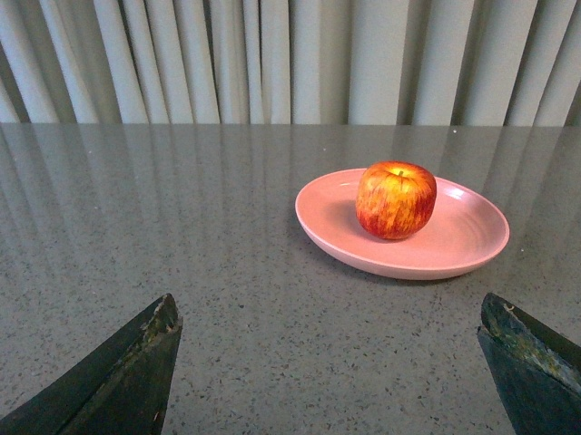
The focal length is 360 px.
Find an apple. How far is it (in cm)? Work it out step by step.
Pixel: (396, 190)
Opposite edges: (356, 194), (433, 206)
Apparent size = sqrt((433 - 356)^2 + (206 - 194)^2) = 78 px
True size ≈ 6.6 cm
Depth = focal length * true size / apparent size = 360 * 6.6 / 78 = 30.5 cm
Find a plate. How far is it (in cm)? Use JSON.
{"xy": [465, 235], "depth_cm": 34.6}
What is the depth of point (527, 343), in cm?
8.0
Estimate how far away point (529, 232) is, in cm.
36.2
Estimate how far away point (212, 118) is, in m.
0.716
